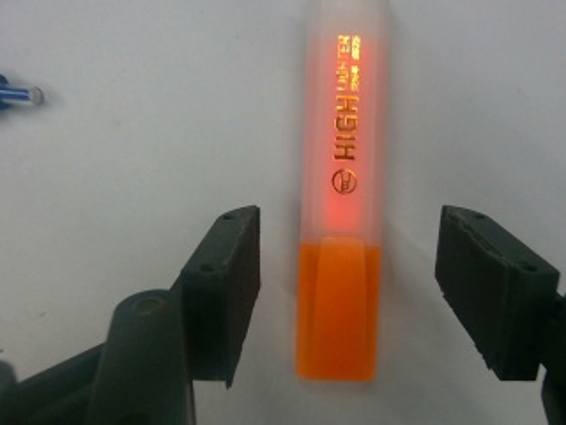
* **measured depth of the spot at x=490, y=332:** 72 mm
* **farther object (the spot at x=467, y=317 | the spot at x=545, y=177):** The spot at x=545, y=177
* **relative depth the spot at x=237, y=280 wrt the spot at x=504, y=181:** -43 mm
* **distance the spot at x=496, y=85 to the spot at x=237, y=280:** 105 mm
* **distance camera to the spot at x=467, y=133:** 120 mm
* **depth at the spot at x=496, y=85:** 119 mm
